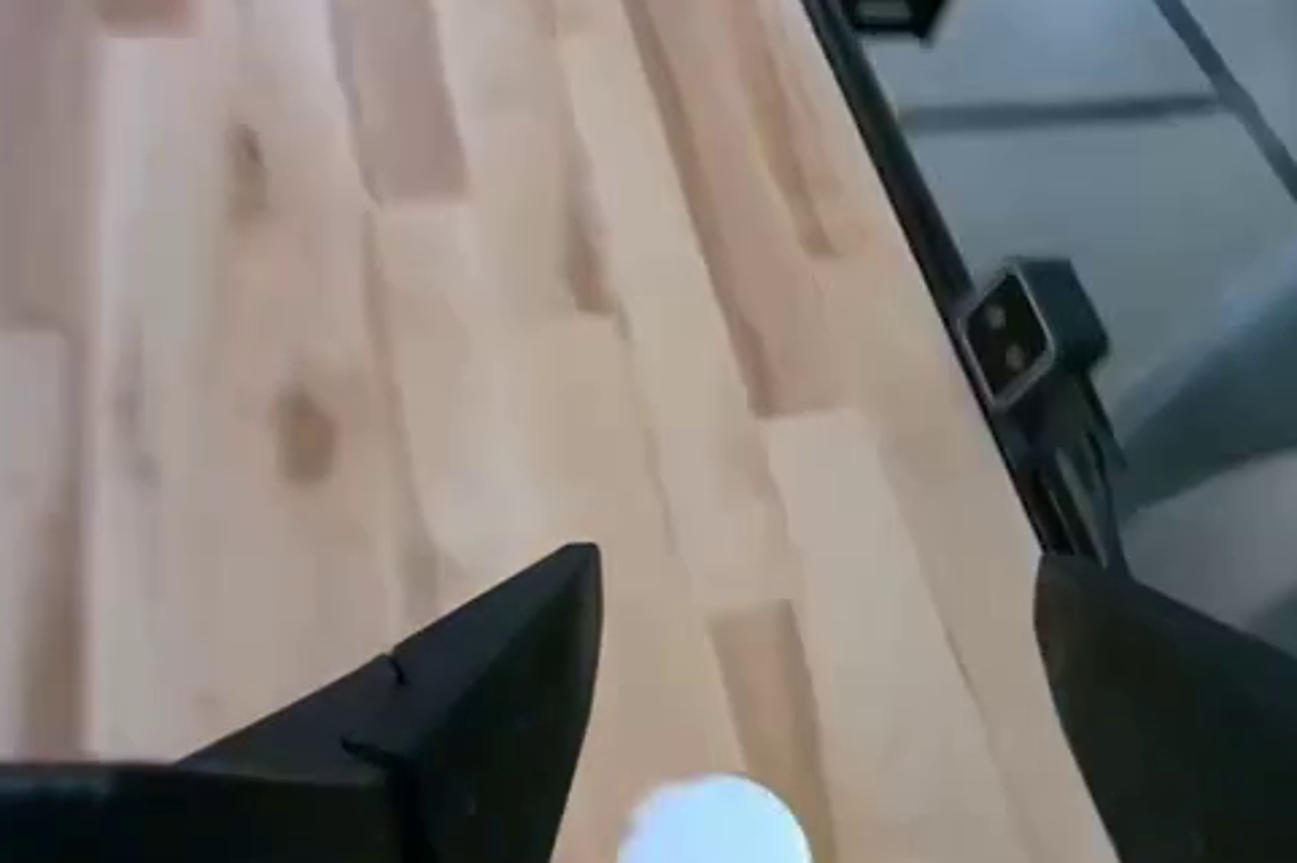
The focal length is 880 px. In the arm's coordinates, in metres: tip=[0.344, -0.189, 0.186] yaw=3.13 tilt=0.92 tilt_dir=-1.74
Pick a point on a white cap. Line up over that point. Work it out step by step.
White cap: pixel (713, 850)
Spot straight below the gripper: (696, 784)
Error right in the picture ≈ 0.004 m
Error up in the picture ≈ -0.015 m
Picture right, in the arm's axes = (cos(yaw), sin(yaw)) = (cos(3.13), sin(3.13)) = (-1.000, 0.012)
Picture up, in the arm's axes = (-sin(yaw), cos(yaw)) = (-0.012, -1.000)
Move = error right × picture right + error up × picture up = 0.004 × (-1.000, 0.012) + (-0.015) × (-0.012, -1.000) = (-0.004, 0.015) m
Goal = tip + move = (0.344, -0.189) + (-0.004, 0.015) = (0.340, -0.174) m
Length of the move = √((-0.004)² + 0.015²) = 0.016 m
Lined up already (within 0.02 m)? 0.016 < 0.02, so yes
